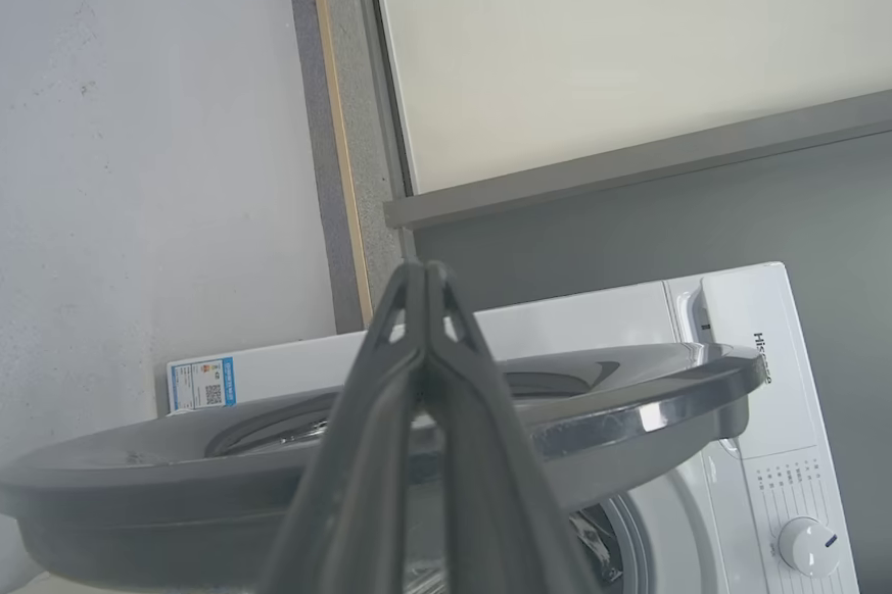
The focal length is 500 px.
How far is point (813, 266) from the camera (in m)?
1.276
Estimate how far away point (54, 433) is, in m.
0.593
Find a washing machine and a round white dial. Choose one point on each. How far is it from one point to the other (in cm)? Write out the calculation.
Washing machine: pixel (743, 543), depth: about 50.0 cm
Round white dial: pixel (806, 541), depth: about 47.5 cm
Difference in the image plane: about 5.3 cm
Depth difference = 50.0 - 47.5 = 2.5 cm
Straight-line distance = sqrt(difference in the image plane^2 + depth difference^2) = sqrt(5.3^2 + 2.5^2) = 5.9 cm
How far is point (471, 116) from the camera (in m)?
1.561
